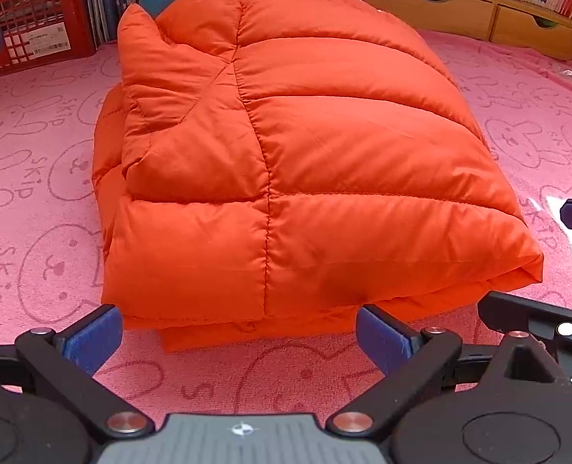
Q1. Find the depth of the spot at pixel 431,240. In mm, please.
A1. That's 150 millimetres.

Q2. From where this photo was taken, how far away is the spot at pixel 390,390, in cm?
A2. I'd say 7.3 centimetres.

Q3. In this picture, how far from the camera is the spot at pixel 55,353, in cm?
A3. Looks like 7.6 centimetres.

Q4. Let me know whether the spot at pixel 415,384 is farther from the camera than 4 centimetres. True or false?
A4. True.

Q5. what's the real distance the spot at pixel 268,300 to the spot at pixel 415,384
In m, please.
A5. About 0.079 metres, straight-line.

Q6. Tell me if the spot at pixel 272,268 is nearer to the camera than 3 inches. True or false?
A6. False.

